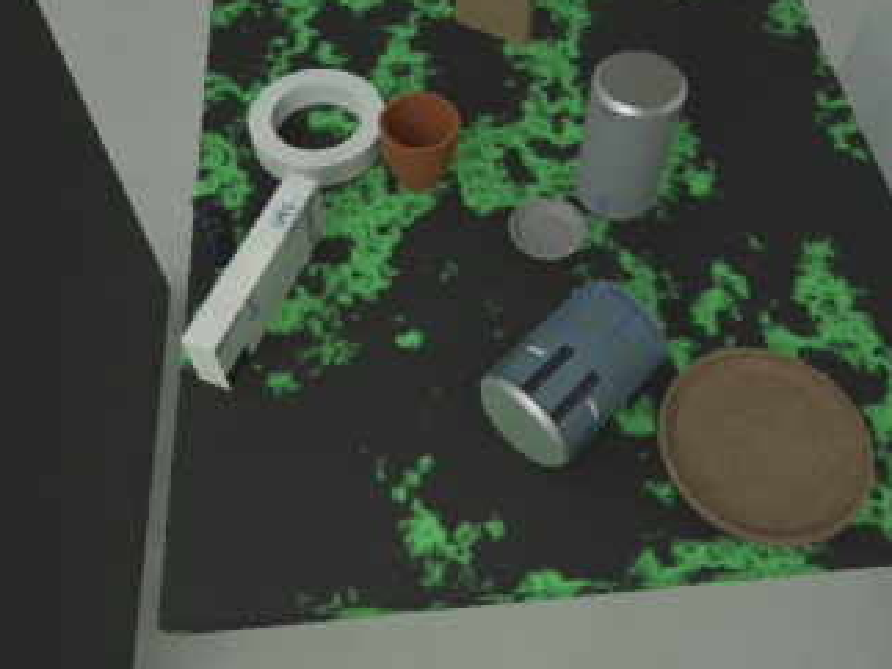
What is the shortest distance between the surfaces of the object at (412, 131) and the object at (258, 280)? 0.06 m
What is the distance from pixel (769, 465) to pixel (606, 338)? 0.14 m
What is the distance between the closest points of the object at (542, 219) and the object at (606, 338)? 0.05 m
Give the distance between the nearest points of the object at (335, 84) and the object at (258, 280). 0.03 m
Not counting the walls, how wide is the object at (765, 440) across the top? 0.13 m
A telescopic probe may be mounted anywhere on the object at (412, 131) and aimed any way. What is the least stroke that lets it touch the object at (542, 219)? 0.06 m
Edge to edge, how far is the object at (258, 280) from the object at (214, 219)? 0.02 m
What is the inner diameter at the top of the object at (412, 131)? 0.06 m
